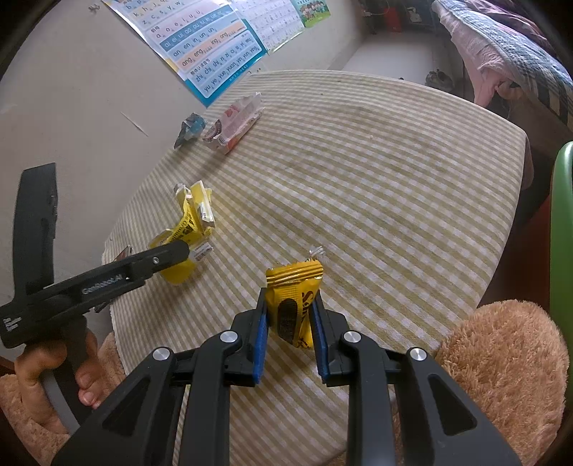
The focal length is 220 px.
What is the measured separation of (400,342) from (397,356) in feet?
0.169

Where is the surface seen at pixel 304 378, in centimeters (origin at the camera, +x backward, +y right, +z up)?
(-12.9, 1.2, -9.3)

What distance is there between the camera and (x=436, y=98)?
0.554ft

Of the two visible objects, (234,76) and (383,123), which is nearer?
(383,123)

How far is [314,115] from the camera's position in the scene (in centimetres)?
23.3

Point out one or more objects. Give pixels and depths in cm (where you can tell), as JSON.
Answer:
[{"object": "yellow candy wrapper", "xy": [294, 305], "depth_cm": 10.1}, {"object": "pinyin poster", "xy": [215, 47]}]

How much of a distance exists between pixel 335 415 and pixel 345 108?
0.292m

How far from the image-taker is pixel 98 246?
446mm

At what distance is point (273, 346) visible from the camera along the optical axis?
0.148 metres

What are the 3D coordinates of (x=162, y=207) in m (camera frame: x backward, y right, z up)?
(-0.302, -0.194, 0.053)

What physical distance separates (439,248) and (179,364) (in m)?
0.162

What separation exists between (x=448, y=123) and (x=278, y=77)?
1.055ft

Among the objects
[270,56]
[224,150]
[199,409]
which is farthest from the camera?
[270,56]

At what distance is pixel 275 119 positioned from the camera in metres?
0.265

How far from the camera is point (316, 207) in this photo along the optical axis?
0.179m

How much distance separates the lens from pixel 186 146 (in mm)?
360

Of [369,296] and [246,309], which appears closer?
[369,296]

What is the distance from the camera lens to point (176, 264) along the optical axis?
0.530 ft
